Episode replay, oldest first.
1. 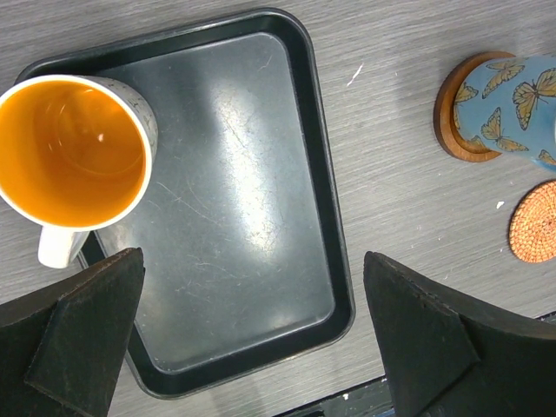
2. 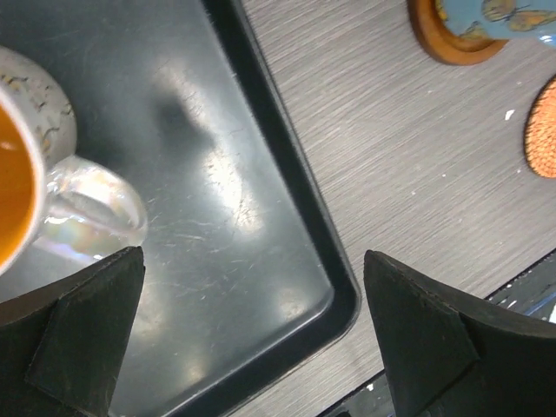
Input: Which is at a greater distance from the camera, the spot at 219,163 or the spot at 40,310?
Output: The spot at 219,163.
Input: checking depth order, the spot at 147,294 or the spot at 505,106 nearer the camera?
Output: The spot at 147,294.
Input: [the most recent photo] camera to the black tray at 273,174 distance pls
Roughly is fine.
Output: 281 millimeters.
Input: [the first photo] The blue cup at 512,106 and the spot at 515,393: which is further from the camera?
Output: The blue cup at 512,106.
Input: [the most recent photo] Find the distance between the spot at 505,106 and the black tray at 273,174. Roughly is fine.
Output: 228 millimeters.
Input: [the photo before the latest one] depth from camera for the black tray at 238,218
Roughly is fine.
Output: 369 millimeters.
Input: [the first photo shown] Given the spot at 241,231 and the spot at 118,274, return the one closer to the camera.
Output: The spot at 118,274.
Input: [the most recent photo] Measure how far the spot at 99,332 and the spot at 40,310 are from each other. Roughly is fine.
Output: 30 millimeters.
